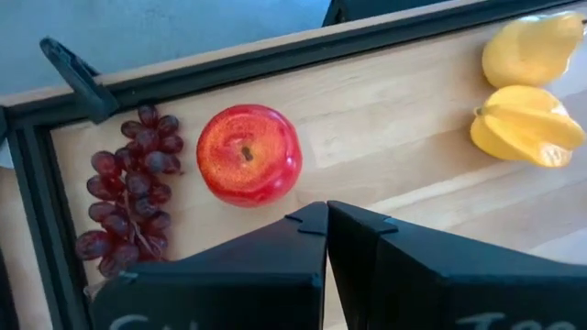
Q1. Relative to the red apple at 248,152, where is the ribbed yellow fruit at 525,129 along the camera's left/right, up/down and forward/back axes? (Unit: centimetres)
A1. right 24.1, then up 2.4, then forward 5.5

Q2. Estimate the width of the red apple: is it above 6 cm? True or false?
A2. true

